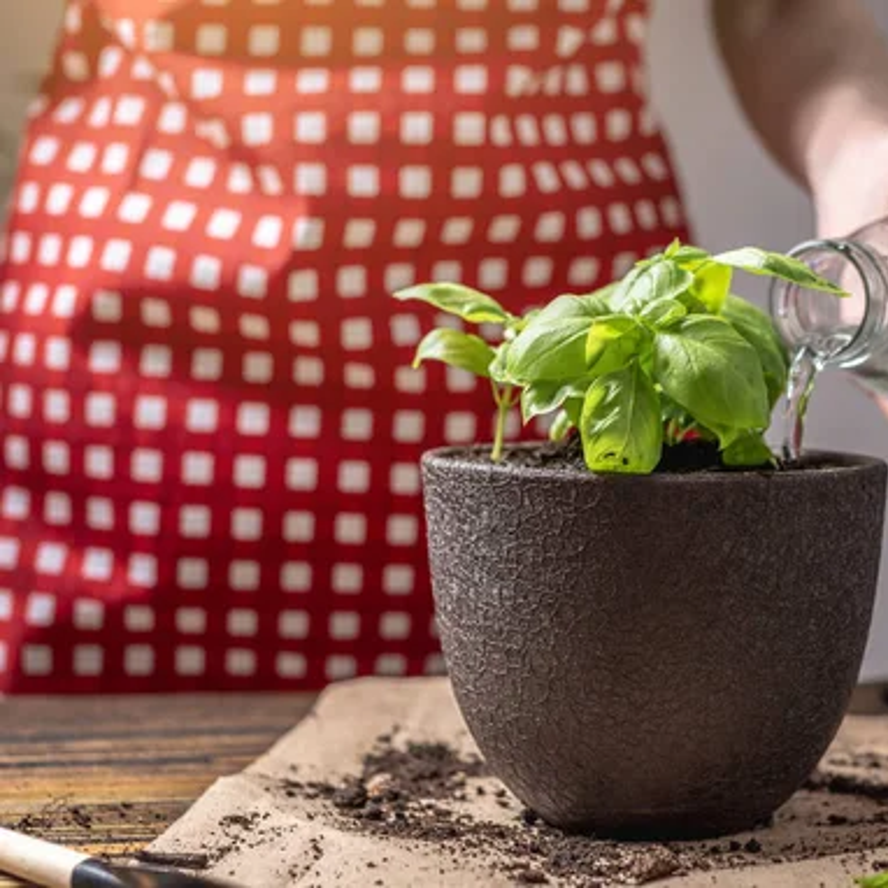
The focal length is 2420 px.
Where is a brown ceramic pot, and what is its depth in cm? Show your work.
Location: (652, 631)
Opposite edges: (442, 631), (865, 635)
Span in pixels = sqrt((865 - 442)**2 + (635 - 631)**2) = 423 px
Physical span ~ 13.2 cm
Depth = focal length * physical span / span in pixels = 2420 * 13.2 / 423 = 75.5 cm
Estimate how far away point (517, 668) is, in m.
0.760
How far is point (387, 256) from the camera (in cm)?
116.8
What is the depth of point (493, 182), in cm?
118.2
